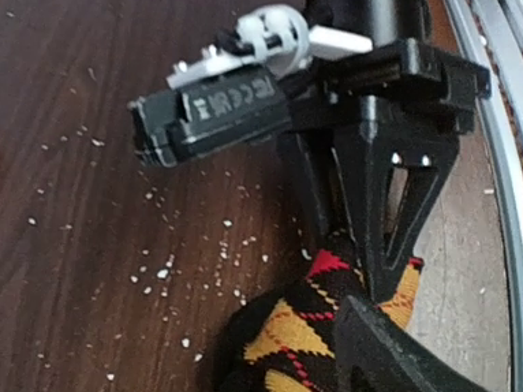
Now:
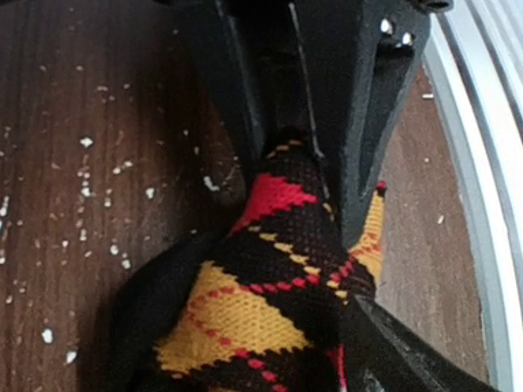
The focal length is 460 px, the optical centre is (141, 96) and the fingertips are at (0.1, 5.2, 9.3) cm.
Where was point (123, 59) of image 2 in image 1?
[256, 168]
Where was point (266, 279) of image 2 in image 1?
[310, 311]
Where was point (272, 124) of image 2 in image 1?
[334, 217]
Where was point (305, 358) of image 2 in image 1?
[323, 359]
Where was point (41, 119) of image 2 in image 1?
[200, 207]
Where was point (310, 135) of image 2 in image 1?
[349, 227]
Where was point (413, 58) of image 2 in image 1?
[437, 172]
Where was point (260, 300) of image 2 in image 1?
[303, 322]
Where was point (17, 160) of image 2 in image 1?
[181, 232]
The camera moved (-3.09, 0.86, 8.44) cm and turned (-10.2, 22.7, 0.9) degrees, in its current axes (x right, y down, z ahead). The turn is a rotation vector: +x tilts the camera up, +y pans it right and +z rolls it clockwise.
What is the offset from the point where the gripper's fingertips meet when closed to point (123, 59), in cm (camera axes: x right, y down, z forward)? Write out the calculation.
Match in image 1: (256, 168)
Lens distortion: too large to triangulate
Estimated depth: about 18.1 cm
Right of the camera = (x - centre x) * depth / focal length = (123 - 141) * 18.1 / 460 = -0.7 cm
Down from the camera = (y - centre y) * depth / focal length = (59 - 96) * 18.1 / 460 = -1.5 cm
Offset = (right, down, depth) - fingertips = (-0.7, -1.5, 18.1) - (0.1, 5.2, 9.3) = (-0.8, -6.7, 8.8) cm
Would the fingertips close on that exact spot? no
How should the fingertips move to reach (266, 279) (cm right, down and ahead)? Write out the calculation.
Match in image 1: (310, 311)
Lens distortion: too large to triangulate
Estimated depth: about 9.9 cm
Right of the camera: about 3.0 cm
Down from the camera: about 4.3 cm
Offset = (right, down, depth) - fingertips = (3.0, 4.3, 9.9) - (0.1, 5.2, 9.3) = (2.9, -0.9, 0.6) cm
Would the fingertips close on that exact spot? maybe
